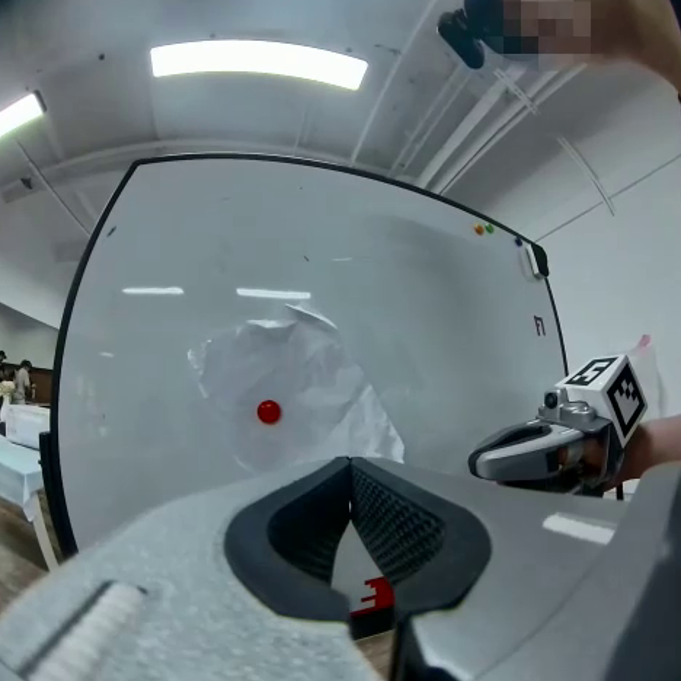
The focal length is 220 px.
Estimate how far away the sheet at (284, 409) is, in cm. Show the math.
True size ≈ 20.9 cm
Endpoints: (227, 441), (361, 369)
Size in pixels = √((361 − 227)² + (441 − 369)²) = 152 px
Depth = focal length × true size / size in pixels = 220 × 20.9 / 152 = 30.2 cm
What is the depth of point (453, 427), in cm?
35.5
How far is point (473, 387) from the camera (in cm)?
38.6
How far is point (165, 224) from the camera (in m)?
0.29
